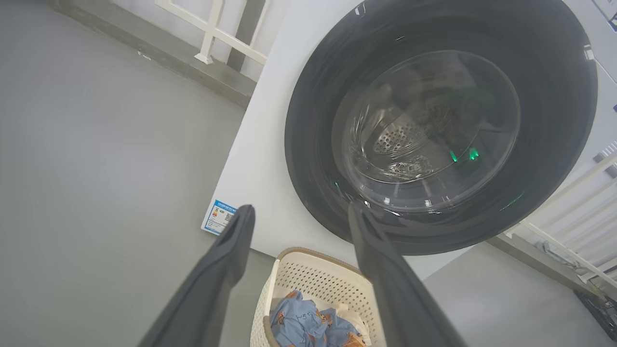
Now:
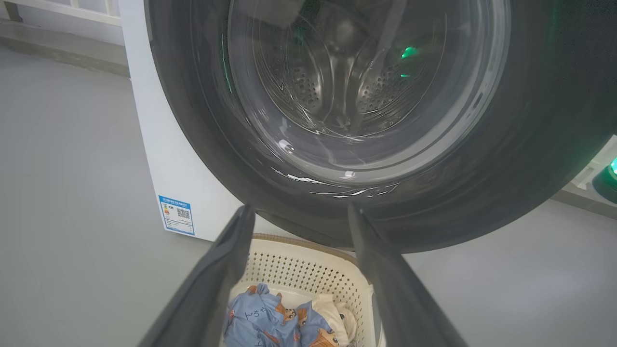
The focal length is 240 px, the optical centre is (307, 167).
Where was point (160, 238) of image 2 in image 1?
[193, 236]
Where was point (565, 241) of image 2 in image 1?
[492, 278]
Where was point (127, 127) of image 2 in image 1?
[143, 108]
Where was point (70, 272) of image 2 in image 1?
[108, 261]
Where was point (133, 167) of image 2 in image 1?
[155, 156]
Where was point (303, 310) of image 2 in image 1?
[328, 315]
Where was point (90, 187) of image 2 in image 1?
[114, 170]
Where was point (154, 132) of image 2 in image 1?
[245, 148]
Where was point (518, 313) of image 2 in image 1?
[462, 331]
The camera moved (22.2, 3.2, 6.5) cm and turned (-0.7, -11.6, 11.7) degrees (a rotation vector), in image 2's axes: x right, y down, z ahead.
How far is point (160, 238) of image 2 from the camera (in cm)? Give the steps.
In image 1: (193, 236)
Lens distortion: small
Without the rotation = (193, 236) rotated by (0.7, 11.6, -11.7) degrees = (263, 244)
Shift in x = 263 - 160 = 103 px
Pixels from centre = 263 - 307 = -44 px
Depth = (focal length × move right - pixels from centre × move ahead) / shift = (240 × 22.2 - (-44) × 6.5) / 103 = (5328 - (-286)) / 103 = 5614 / 103 = 54.5 cm
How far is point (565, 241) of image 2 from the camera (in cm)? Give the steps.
In image 1: (492, 278)
Lens distortion: too large to triangulate
Depth ≈ 88.9 cm
